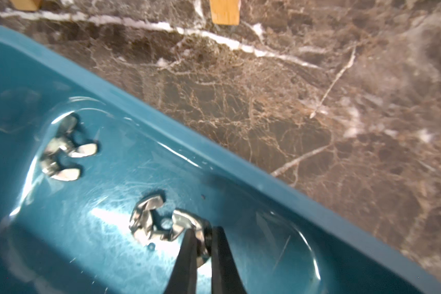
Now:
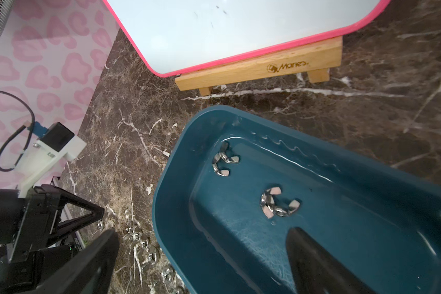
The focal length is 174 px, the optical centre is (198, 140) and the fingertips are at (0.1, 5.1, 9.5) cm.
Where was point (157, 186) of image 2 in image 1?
out of view
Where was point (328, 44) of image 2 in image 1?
out of view
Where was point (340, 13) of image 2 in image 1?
out of view
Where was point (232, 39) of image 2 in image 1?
out of view
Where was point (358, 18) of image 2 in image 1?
out of view
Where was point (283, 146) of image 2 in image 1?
[160, 132]
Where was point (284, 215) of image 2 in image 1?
[166, 240]
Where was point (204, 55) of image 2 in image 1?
out of view
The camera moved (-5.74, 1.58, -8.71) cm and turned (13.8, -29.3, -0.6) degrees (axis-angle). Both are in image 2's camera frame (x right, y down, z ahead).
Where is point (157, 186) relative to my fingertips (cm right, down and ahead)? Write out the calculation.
Match in image 1: out of view, so can't triangulate
Estimated depth ≈ 21.7 cm
Right of the camera ≈ -5.1 cm
Down from the camera ≈ 5.3 cm
Offset = (right, down, depth) − fingertips = (-5.1, 5.3, 21.7) − (0.1, 5.1, 9.5) = (-5.2, 0.2, 12.2) cm
Would the fingertips close on that exact spot? no
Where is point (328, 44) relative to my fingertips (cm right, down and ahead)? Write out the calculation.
Match in image 1: out of view, so can't triangulate
Estimated depth ≈ 14.7 cm
Right of the camera ≈ 11.0 cm
Down from the camera ≈ -7.6 cm
Offset = (right, down, depth) − fingertips = (11.0, -7.6, 14.7) − (0.1, 5.1, 9.5) = (10.9, -12.7, 5.2) cm
Would the fingertips close on that exact spot? no
